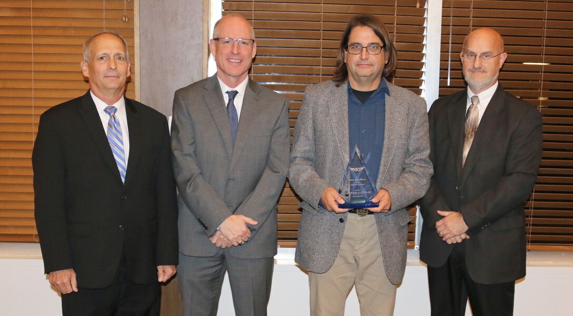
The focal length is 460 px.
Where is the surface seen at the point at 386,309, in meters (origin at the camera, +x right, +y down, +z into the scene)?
(0.53, 0.80, 2.43)

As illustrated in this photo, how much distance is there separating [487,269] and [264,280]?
1171 millimetres

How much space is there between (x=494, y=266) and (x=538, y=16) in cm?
196

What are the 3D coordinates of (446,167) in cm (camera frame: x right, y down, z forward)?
(88, 5, 253)

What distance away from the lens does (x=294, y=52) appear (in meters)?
3.23

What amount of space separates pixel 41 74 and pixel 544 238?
3.79 m

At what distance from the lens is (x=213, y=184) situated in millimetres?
2369

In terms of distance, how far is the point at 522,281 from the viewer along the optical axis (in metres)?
3.18

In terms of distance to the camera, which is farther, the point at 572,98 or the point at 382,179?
the point at 572,98

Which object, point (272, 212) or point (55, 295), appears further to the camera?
point (55, 295)

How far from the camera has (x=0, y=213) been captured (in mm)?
3260

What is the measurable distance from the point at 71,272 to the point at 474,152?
210 cm

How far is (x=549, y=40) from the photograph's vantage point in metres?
3.30

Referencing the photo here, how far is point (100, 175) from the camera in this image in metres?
2.16

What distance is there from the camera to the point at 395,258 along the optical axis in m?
2.39

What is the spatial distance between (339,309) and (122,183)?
1295 mm

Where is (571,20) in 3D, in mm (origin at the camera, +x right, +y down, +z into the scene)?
(2054, -992, 3309)

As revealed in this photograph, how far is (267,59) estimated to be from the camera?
3.23 m

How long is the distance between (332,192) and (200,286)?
0.84m

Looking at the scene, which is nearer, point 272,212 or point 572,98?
point 272,212

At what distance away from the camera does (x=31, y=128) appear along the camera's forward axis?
3.22 metres
